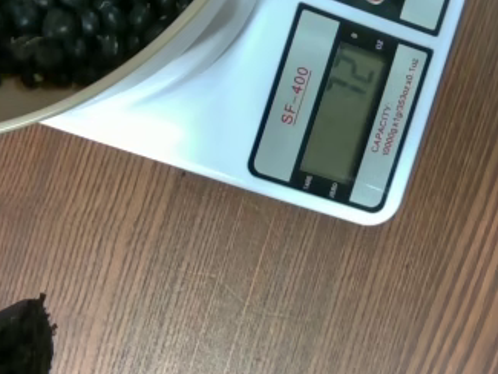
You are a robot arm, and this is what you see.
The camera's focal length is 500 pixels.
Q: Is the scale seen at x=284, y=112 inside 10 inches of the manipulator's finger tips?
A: yes
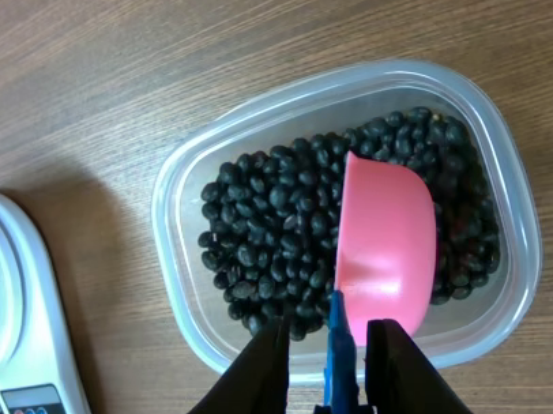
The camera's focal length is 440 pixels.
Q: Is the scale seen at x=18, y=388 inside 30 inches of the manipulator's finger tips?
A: yes
